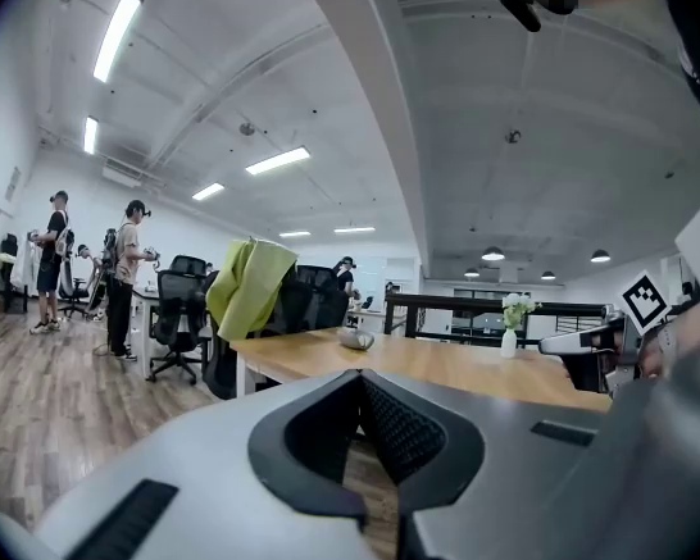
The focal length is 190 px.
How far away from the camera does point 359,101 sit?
7.236 feet

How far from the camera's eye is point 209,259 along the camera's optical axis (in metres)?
4.584

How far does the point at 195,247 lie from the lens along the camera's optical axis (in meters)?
4.277

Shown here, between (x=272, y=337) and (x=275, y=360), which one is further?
(x=272, y=337)

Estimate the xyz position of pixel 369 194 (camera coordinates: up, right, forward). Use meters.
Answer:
(2.241, 0.510, 4.736)

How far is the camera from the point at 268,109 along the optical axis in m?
2.333

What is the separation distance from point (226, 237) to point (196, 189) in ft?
5.436

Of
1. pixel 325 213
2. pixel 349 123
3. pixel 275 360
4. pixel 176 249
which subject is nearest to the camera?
pixel 275 360

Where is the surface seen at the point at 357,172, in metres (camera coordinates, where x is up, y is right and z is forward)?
(2.398, 0.146, 3.938)

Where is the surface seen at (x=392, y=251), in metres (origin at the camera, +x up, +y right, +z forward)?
(0.861, 1.309, 5.753)

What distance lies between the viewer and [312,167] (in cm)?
385.8

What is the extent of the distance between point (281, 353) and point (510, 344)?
0.924 metres

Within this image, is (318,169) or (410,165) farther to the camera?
(318,169)

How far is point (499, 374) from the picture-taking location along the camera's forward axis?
0.486 m

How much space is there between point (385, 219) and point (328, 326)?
4.952 meters

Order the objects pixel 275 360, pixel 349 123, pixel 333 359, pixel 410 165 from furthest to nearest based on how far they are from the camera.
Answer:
1. pixel 349 123
2. pixel 410 165
3. pixel 333 359
4. pixel 275 360

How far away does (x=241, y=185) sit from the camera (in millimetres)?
4566

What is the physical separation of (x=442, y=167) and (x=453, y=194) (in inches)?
35.56

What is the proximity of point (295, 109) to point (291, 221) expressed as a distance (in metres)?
4.197

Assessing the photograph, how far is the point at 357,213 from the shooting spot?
5.838 meters

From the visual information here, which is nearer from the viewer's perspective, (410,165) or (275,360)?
(275,360)

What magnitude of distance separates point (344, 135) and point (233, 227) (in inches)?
168.45

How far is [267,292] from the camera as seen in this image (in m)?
0.780
